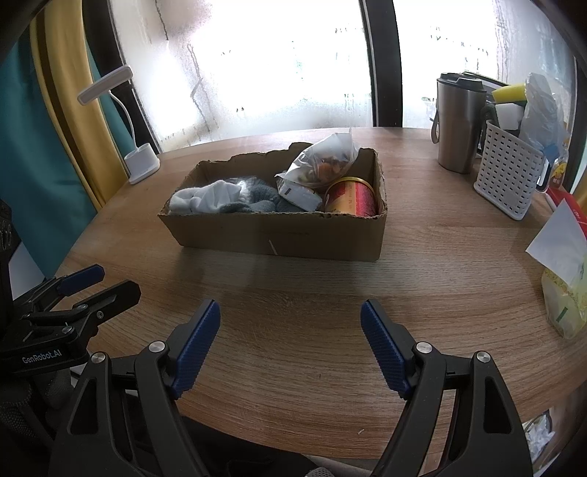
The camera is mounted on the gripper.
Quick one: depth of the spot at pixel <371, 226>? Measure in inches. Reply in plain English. In camera coordinates, the spot at pixel <371, 226> has a depth of 7.1 in.
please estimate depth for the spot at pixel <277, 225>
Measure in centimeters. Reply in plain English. The spot at pixel <277, 225> has a depth from the camera of 20.6 cm.
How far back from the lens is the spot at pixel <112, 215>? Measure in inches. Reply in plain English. From the lens, the spot at pixel <112, 215> is about 16.9 in away.
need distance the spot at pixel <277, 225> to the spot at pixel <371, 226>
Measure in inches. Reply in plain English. The straight-line distance between the spot at pixel <277, 225> and the spot at pixel <371, 226> is 3.3 in.
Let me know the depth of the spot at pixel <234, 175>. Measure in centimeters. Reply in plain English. The estimated depth of the spot at pixel <234, 175> from the camera is 32.3 cm.
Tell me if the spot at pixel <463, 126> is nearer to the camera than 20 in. yep
